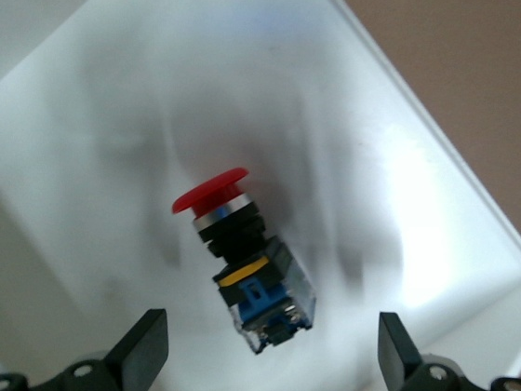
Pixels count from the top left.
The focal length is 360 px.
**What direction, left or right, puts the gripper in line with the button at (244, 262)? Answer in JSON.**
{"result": "left"}

